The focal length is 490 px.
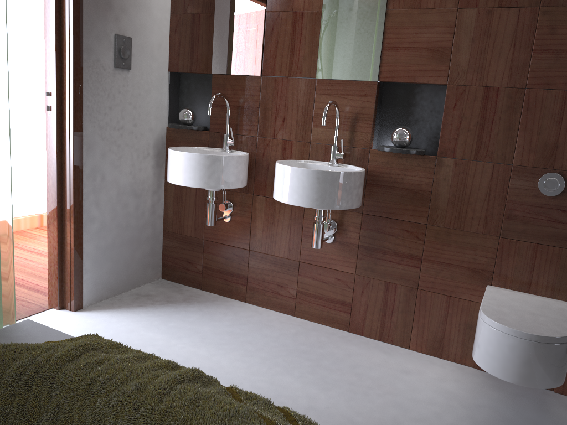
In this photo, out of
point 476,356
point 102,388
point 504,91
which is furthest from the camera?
point 504,91

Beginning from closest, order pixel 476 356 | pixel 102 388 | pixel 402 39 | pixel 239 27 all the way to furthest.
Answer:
1. pixel 102 388
2. pixel 476 356
3. pixel 402 39
4. pixel 239 27

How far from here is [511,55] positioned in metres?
2.03

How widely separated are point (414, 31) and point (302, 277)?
52.4 inches

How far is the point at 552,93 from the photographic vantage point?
198 cm

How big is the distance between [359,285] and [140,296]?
1245 millimetres

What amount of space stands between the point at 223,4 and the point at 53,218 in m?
1.42

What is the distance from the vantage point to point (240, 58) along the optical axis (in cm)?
262

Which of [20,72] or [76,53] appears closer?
[76,53]

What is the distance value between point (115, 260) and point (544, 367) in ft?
6.98

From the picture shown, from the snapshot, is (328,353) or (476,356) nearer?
(476,356)

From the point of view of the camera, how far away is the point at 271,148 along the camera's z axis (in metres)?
2.62

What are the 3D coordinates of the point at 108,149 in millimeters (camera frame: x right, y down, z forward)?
(-913, -330, 2558)

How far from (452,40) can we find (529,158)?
606 mm

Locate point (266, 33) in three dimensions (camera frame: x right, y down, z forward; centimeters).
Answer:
(-9, -93, 254)

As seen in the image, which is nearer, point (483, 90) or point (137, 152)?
point (483, 90)

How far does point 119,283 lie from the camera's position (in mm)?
2793

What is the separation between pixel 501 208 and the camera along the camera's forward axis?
2.13m

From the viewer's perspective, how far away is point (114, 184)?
2.63 m

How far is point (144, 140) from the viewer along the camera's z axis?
110 inches

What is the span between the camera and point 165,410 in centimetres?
95

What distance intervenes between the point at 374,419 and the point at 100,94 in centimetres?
195

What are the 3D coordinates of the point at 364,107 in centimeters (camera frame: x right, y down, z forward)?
(39, -50, 235)
